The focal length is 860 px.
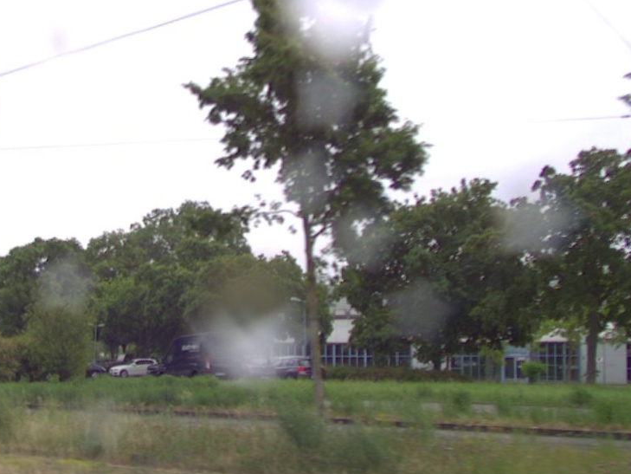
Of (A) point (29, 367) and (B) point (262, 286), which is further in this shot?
(B) point (262, 286)

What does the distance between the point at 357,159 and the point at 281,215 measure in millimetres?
1347

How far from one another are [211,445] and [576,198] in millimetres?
26399

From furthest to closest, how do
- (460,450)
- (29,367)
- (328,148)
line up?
1. (29,367)
2. (328,148)
3. (460,450)

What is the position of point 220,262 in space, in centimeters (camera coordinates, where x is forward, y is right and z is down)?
(5788, -627, 159)

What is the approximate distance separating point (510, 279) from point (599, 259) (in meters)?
7.12

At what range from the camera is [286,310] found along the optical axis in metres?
57.3

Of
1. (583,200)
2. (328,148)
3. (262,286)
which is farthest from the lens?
(262,286)

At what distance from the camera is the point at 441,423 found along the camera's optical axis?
10.7 meters

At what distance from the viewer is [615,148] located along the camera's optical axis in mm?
39199

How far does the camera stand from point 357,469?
1075cm

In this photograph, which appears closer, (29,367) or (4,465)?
(4,465)

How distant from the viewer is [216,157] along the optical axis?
12.6 metres

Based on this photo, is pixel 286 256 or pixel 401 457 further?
pixel 286 256

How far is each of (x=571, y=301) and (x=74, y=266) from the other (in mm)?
25291

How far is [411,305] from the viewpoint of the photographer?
45374 mm

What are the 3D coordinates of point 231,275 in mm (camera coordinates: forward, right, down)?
(58646, -5581, 2478)

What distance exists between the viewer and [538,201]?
3937 cm

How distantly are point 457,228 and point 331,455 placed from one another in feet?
108

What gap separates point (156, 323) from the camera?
75.2 m

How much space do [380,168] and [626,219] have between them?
81.2 feet

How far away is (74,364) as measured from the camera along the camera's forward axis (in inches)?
1259

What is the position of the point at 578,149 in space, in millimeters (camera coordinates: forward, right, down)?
(38417, 9999, -3209)
